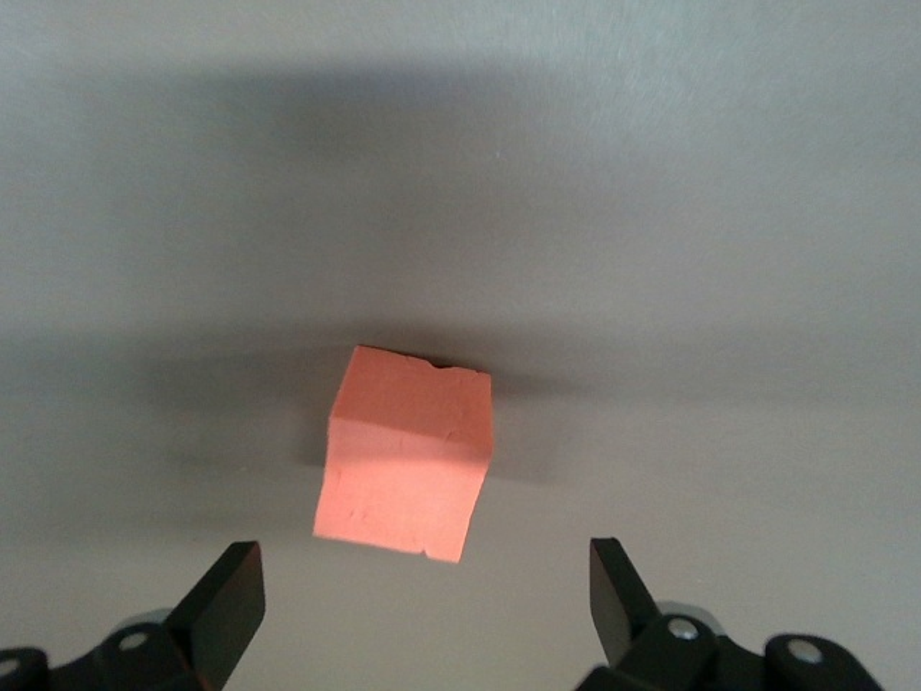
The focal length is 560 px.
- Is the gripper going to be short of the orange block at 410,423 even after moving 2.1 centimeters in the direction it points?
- Yep.
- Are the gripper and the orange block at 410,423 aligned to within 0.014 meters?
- Nope.
